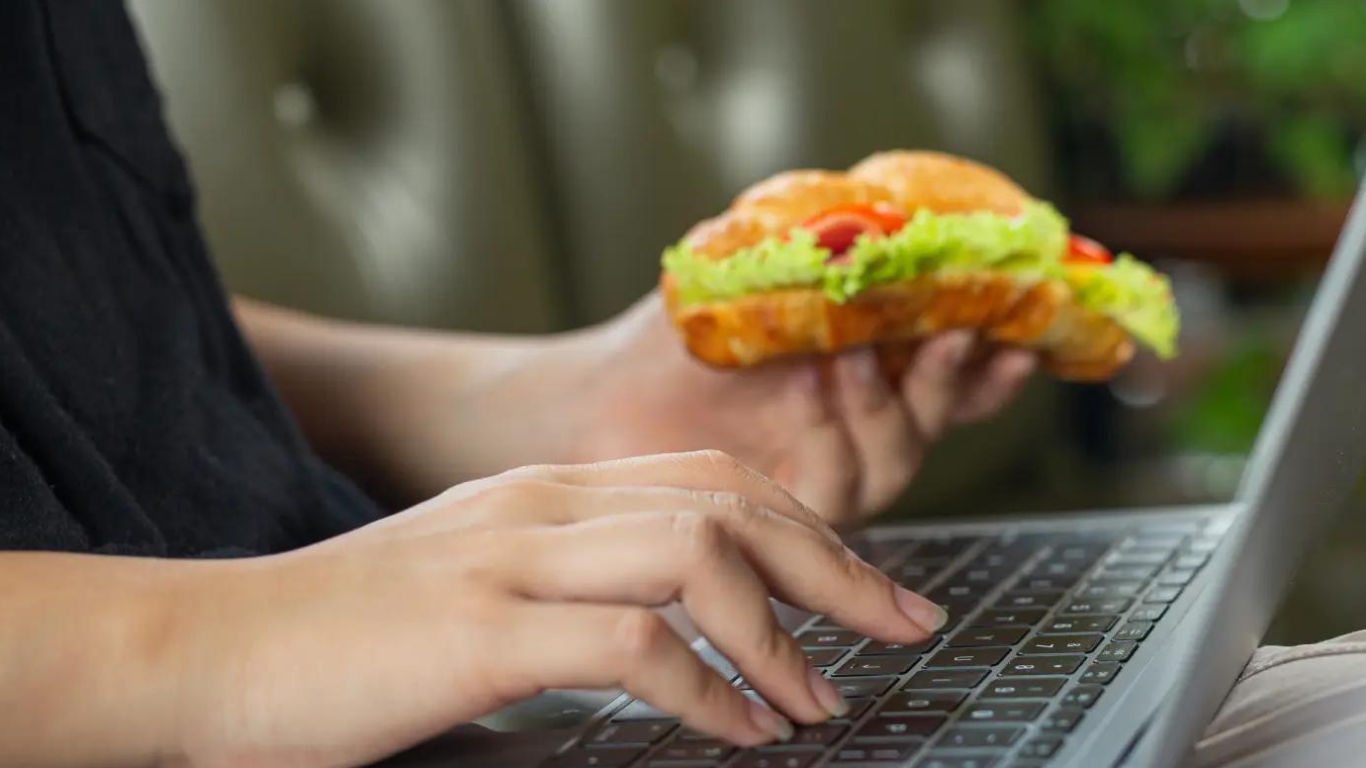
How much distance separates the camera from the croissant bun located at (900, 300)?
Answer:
Around 83.8 centimetres.
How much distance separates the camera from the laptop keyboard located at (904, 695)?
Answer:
Around 63.1 centimetres.
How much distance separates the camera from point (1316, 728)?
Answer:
Around 64.8 centimetres.
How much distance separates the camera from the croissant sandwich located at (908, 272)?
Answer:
Around 83.4 centimetres.
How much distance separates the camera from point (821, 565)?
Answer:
Around 61.0 centimetres.
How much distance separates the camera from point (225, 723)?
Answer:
Around 58.5 centimetres.
